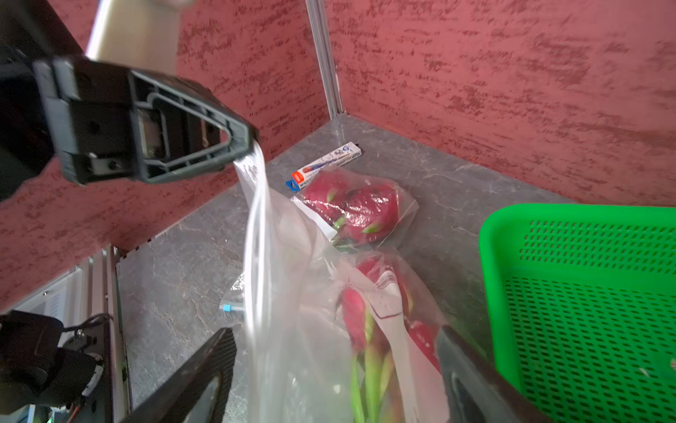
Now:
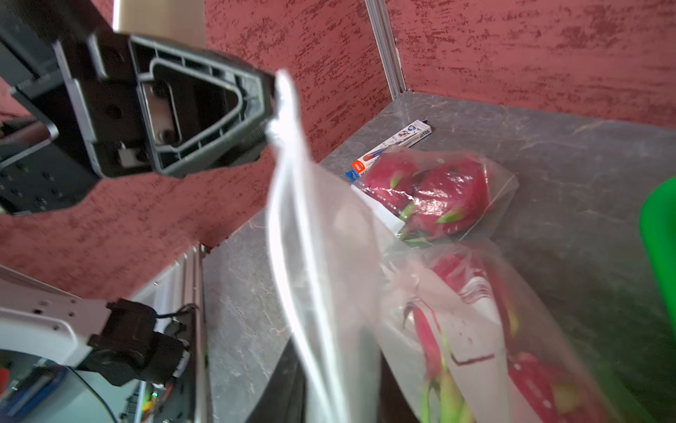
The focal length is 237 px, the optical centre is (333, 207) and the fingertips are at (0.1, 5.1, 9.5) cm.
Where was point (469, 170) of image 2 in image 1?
[386, 193]
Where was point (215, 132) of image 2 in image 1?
[203, 156]
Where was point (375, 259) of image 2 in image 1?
[311, 262]
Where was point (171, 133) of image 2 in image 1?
[159, 150]
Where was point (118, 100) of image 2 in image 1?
[99, 119]
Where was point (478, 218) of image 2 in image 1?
[391, 230]
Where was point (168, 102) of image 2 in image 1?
[158, 126]
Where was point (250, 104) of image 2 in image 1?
[236, 141]
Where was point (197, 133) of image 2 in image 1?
[186, 154]
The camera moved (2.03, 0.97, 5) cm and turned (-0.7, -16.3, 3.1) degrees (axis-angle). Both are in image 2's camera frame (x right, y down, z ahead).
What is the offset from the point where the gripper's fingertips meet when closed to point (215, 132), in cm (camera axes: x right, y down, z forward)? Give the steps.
Match in image 1: (203, 156)
Lens distortion: small
Without the rotation = (203, 156) rotated by (0.7, 16.3, -3.1) degrees = (278, 163)
Parallax in x = 278 - 215 = 63 px
Pixels from centre = 278 - 333 = -55 px
Depth = (focal length * move right - pixels from centre * move ahead) / parallax = (237 * 2.03 - (-55) * 5) / 63 = (481.11 - (-275)) / 63 = 756.11 / 63 = 12.0 cm
Right of the camera ~ -6.0 cm
Down from the camera ~ -3.5 cm
From the fingertips = (right, down, depth) - fingertips = (-6.0, -3.5, 12.0) - (0.1, 5.1, 9.5) = (-6.1, -8.6, 2.5) cm
Would the fingertips close on that exact spot? no
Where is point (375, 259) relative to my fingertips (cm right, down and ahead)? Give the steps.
Match in image 1: (311, 262)
Lens distortion: small
Without the rotation = (311, 262) rotated by (0.7, 16.3, -3.1) degrees = (382, 259)
Parallax in x = 382 - 375 = 7 px, too small to triangulate
Depth ~ 15.7 cm
Right of the camera ~ 2.8 cm
Down from the camera ~ 3.2 cm
From the fingertips = (right, down, depth) - fingertips = (2.8, 3.2, 15.7) - (0.1, 5.1, 9.5) = (2.7, -1.9, 6.2) cm
Would the fingertips close on that exact spot? no
